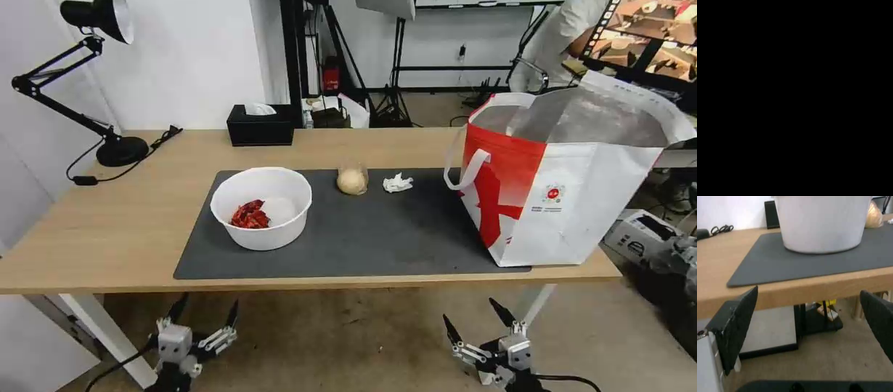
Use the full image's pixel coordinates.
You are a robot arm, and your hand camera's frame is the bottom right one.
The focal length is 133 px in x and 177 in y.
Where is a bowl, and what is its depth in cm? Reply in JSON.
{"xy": [822, 223], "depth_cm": 23.9}
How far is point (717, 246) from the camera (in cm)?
43.4
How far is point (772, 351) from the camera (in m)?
1.103
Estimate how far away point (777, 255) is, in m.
0.288
